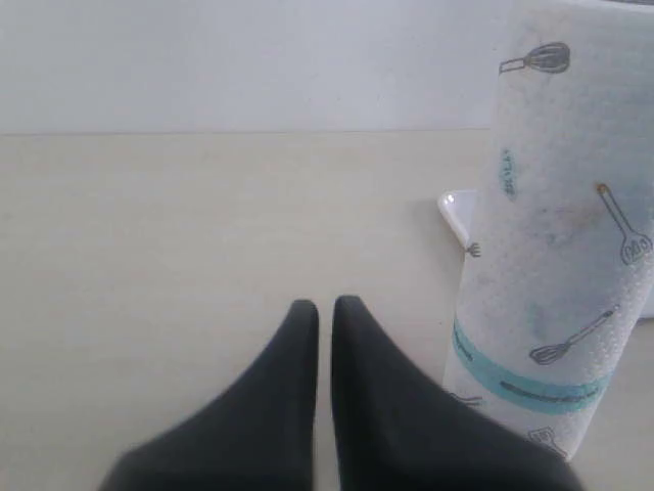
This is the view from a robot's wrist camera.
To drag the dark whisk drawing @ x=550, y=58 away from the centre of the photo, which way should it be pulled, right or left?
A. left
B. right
B
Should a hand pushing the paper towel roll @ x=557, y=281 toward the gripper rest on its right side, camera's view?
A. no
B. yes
B
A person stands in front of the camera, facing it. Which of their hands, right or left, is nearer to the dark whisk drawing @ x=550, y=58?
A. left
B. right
A
